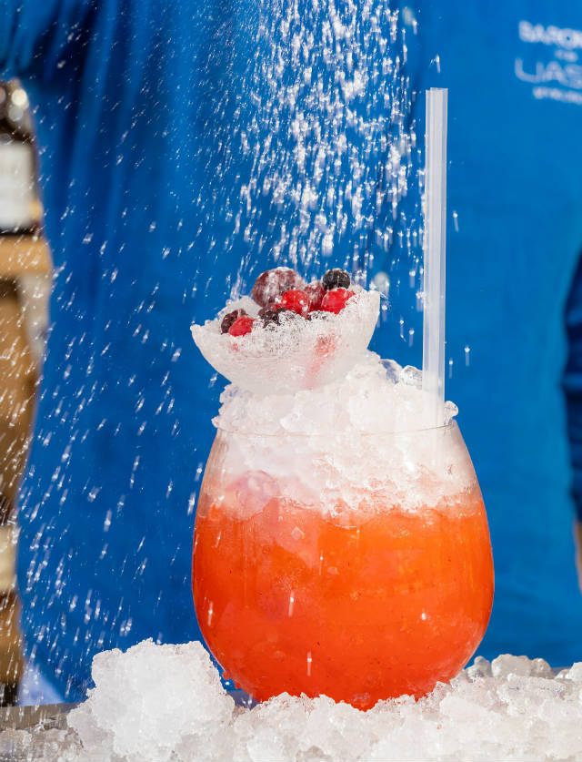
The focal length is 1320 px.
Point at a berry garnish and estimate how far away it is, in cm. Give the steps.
Position in the image: (275, 285)
Opposite edges: (252, 296), (298, 274)
Size in the image = √((298 - 252)² + (296 - 274)²) = 51 px
Real size ≈ 1.7 cm
Depth = focal length × real size / size in the image = 1320 × 1.7 / 51 = 44.0 cm
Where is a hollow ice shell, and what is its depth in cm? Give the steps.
Position in the image: (290, 347)
Opposite edges: (208, 361), (372, 332)
Size in the image = √((372 - 208)² + (361 - 332)²) = 167 px
Real size ≈ 5.4 cm
Depth = focal length × real size / size in the image = 1320 × 5.4 / 167 = 42.7 cm
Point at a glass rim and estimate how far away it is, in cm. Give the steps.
Position in the image: (352, 432)
Opposite edges: (217, 431), (457, 427)
Size in the image = √((457 - 217)² + (431 - 427)²) = 240 px
Real size ≈ 8.0 cm
Depth = focal length × real size / size in the image = 1320 × 8.0 / 240 = 44.0 cm
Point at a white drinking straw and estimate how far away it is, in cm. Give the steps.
Position in the image: (436, 257)
Opposite edges: (433, 423), (436, 87)
Size in the image = √((436 - 433)² + (423 - 87)²) = 336 px
Real size ≈ 11.3 cm
Depth = focal length × real size / size in the image = 1320 × 11.3 / 336 = 44.4 cm
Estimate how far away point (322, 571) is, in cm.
42.1
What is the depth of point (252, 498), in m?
0.43
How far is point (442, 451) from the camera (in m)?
0.43
